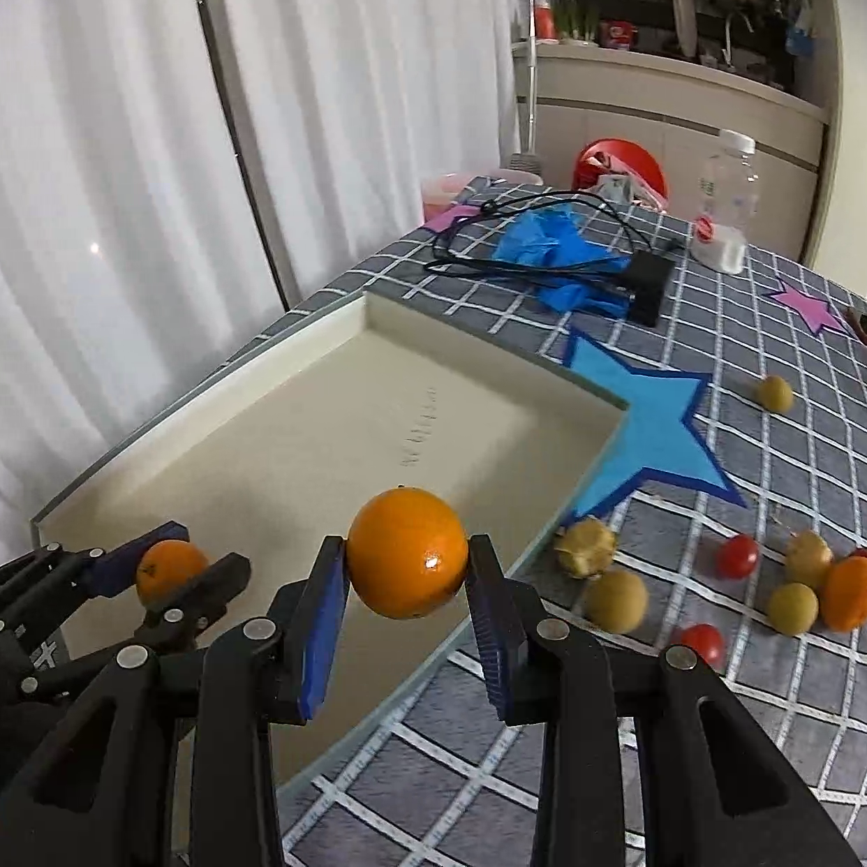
<question>Reading the picture as a north-up map, is the plastic bottle at (x=729, y=181) further south than the tomato at (x=737, y=559)?</question>
<answer>no</answer>
<question>If I tell a helper to swap the orange at (x=408, y=544) with the tomato at (x=737, y=559), in which direction would they carry the orange at (x=408, y=544) across the image, right or left?</question>
<answer>right</answer>
<question>Suppose the tomato at (x=737, y=559) is pushed on its right side, camera view. Does it slide toward the orange at (x=408, y=544)?</question>
<answer>yes</answer>
<question>Would the plastic bottle at (x=729, y=181) need a longer hook than the orange at (x=408, y=544) to pull it in to the camera?</question>
<answer>yes</answer>
<question>Would an on-camera flash light the plastic bottle at (x=729, y=181) less strongly than the tomato at (x=737, y=559)?</question>
<answer>yes</answer>
<question>If the camera had to face away from the plastic bottle at (x=729, y=181), which way would it rotate, right or left?</question>
<answer>left</answer>
